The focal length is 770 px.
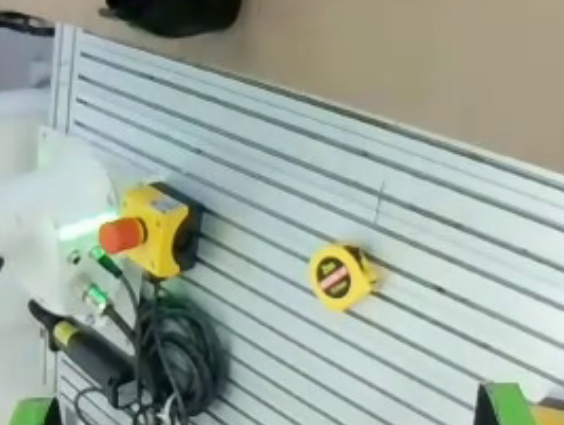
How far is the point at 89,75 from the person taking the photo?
92.7 cm

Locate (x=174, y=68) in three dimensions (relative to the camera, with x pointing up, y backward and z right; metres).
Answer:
(0.157, -0.822, -0.117)

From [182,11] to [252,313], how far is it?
39.1 cm

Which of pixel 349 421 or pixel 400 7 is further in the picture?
pixel 349 421

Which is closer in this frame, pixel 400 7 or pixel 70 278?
pixel 400 7

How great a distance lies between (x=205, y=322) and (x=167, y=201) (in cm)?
14.3

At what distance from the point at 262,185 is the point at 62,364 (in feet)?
1.650

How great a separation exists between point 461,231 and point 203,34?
0.264 m

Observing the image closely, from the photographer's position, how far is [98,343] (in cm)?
96.3

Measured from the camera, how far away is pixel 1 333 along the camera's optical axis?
6.945ft

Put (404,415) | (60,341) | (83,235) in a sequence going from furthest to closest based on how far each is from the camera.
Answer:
(60,341) > (83,235) > (404,415)

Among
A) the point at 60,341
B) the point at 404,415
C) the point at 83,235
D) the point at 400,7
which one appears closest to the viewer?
the point at 400,7

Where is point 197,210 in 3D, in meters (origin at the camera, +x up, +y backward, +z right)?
(0.002, -0.826, -0.091)

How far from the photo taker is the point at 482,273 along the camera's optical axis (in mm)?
619

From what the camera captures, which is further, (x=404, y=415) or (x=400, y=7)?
(x=404, y=415)

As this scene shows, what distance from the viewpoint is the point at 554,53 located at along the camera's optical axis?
406 mm

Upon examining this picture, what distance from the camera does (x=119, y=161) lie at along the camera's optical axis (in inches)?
35.94

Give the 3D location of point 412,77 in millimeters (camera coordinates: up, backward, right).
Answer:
(84, -470, 82)

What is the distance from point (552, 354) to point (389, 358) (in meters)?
0.164

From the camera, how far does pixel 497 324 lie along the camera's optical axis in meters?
0.617

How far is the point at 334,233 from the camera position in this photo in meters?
0.716

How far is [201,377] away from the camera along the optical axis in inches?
33.08

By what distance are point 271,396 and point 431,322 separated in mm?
232
